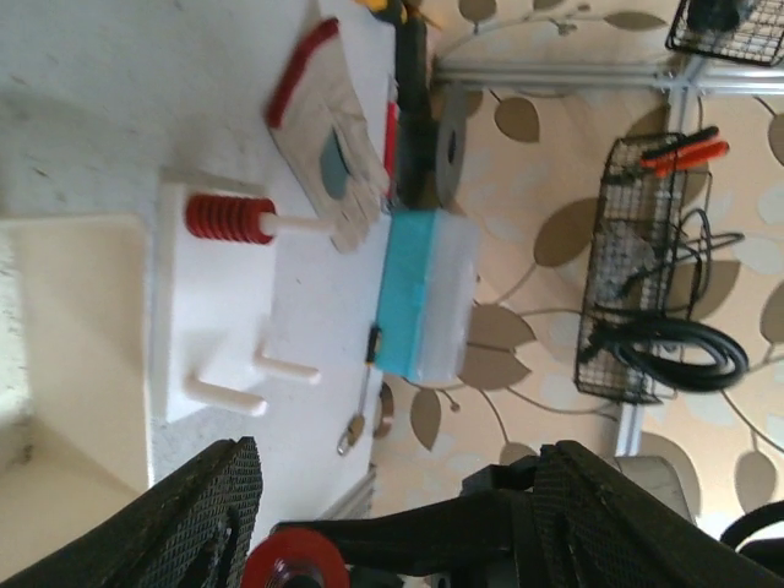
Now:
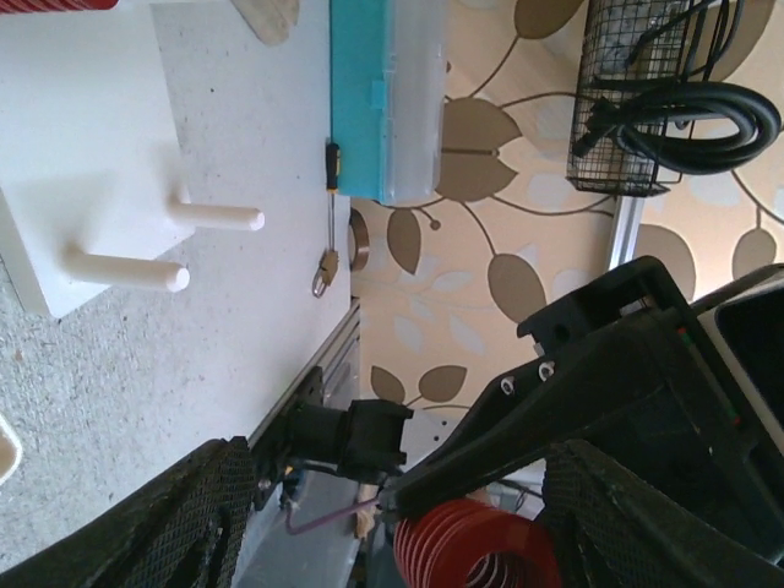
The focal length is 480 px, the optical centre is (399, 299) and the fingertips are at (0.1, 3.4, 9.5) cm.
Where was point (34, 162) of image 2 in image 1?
[191, 319]
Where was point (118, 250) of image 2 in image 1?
[217, 382]
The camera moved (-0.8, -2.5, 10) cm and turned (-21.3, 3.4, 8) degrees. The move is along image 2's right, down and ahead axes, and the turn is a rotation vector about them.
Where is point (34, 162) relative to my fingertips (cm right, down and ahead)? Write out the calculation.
Same point in image 1: (191, 319)
Lens distortion: small
Without the rotation = (191, 319) rotated by (21.3, -3.4, -8) degrees = (138, 167)
Shift in x = 138 - 34 = 104 px
Pixels from centre = 138 - 399 = -261 px
Depth = (focal length * move right - pixels from centre * move ahead) / shift = (480 * (-0.8) - (-261) * 10) / 104 = (-384 - (-2610)) / 104 = 2226 / 104 = 21.4 cm
Right of the camera ≈ -16.6 cm
Down from the camera ≈ -6.2 cm
From the fingertips = (right, down, depth) - fingertips = (-16.6, -6.2, 21.4) - (0.1, 3.4, 9.5) = (-16.7, -9.6, 11.9) cm
Between the fingers? no
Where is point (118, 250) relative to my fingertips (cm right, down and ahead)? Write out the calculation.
Same point in image 1: (217, 382)
Lens distortion: small
Without the rotation = (217, 382) rotated by (21.3, -3.4, -8) degrees = (185, 229)
Shift in x = 185 - 118 = 67 px
Pixels from centre = 185 - 399 = -214 px
Depth = (focal length * move right - pixels from centre * move ahead) / shift = (480 * (-0.8) - (-214) * 10) / 67 = (-384 - (-2140)) / 67 = 1756 / 67 = 26.2 cm
Right of the camera ≈ -15.5 cm
Down from the camera ≈ -2.7 cm
From the fingertips = (right, down, depth) - fingertips = (-15.5, -2.7, 26.2) - (0.1, 3.4, 9.5) = (-15.6, -6.1, 16.7) cm
Between the fingers? no
